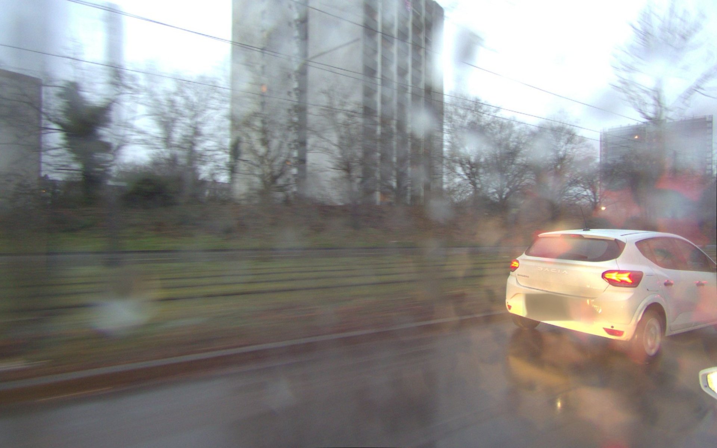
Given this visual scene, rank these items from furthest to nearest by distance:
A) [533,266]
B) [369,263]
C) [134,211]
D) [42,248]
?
1. [134,211]
2. [42,248]
3. [369,263]
4. [533,266]

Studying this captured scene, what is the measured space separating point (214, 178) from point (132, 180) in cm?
673

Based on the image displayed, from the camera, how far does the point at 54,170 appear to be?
64.4ft

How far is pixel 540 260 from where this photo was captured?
4.17 m

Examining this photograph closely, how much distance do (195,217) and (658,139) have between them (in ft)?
78.9

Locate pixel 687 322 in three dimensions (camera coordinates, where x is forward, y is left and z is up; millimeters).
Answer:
(4865, -4320, -1223)

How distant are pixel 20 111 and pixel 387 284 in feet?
78.1

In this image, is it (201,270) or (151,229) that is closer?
(201,270)

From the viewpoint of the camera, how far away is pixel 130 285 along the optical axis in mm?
7895

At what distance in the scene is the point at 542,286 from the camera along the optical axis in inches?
160

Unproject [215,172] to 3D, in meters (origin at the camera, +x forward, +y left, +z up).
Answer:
(33.52, 13.30, 4.76)

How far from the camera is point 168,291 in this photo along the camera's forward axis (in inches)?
286

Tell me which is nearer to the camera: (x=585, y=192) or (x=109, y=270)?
(x=109, y=270)

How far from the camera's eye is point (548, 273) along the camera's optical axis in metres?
4.06

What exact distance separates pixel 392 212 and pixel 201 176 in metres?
16.5

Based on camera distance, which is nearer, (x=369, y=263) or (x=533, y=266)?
(x=533, y=266)

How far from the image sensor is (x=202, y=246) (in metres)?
20.8

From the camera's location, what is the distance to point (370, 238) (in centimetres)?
2807

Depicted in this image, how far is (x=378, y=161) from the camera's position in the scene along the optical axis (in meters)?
27.6

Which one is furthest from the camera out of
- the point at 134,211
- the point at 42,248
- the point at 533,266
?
the point at 134,211

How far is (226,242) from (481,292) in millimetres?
20258

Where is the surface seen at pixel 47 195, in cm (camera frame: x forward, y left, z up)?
(2256, 1925, 185)

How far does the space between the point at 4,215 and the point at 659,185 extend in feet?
96.7
